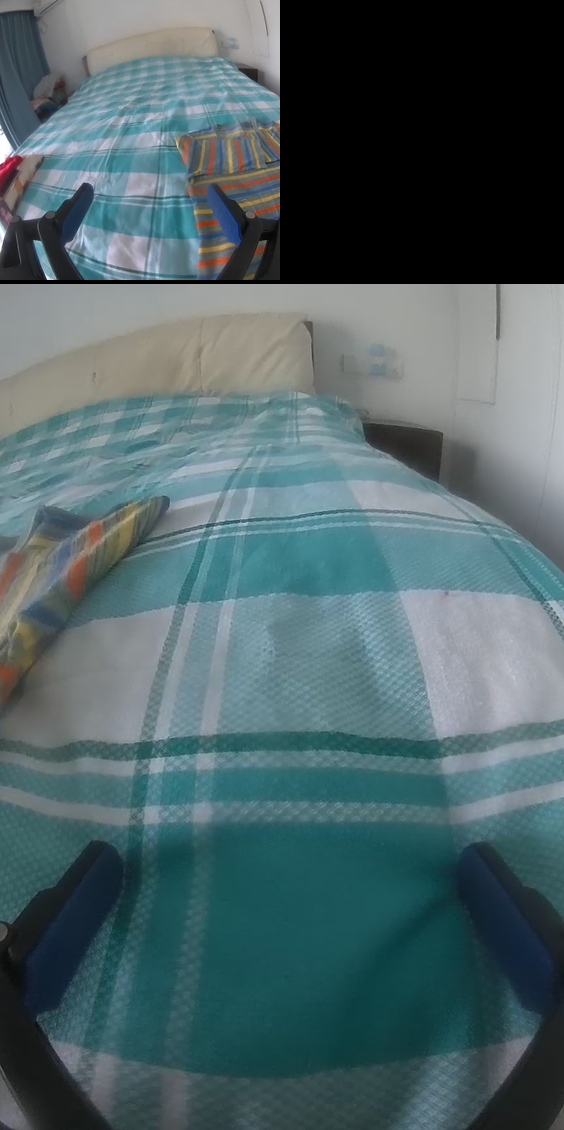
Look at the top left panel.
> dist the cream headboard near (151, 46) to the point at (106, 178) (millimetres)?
around 1575 millimetres
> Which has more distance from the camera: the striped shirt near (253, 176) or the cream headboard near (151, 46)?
the cream headboard
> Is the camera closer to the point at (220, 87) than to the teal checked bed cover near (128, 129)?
no
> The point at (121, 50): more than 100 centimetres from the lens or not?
yes
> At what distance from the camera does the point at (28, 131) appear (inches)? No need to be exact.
around 56 inches
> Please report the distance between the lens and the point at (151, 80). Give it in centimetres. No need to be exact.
around 120 centimetres
